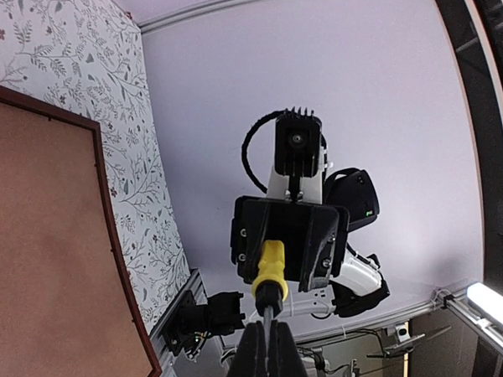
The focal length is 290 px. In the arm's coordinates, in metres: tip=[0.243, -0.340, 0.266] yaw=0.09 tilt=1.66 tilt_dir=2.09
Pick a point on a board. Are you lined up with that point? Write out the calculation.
Board: at (50, 260)
Where the gripper would land if lowered vertically: left of the image
Gap right in the image ≈ -0.027 m, ignoring height (the point only appears right of the landing spot because of the viewpoint)
Gap up in the image ≈ 0.160 m
Image right, in the arm's axes = (cos(yaw), sin(yaw)) = (cos(0.09), sin(0.09)) = (0.996, 0.090)
Image up, in the arm's axes = (-sin(yaw), cos(yaw)) = (-0.090, 0.996)
Move = gap right * image right + gap up * image up = -0.027 * (0.996, 0.090) + 0.160 * (-0.090, 0.996) = (-0.041, 0.157) m
New position = tip + move = (0.243, -0.340) + (-0.041, 0.157) = (0.202, -0.183) m
Length of the move = sqrt((-0.041)^2 + 0.157^2) = 0.162 m
Lined up (within 0.02 m)? 0.162 >= 0.02, so no
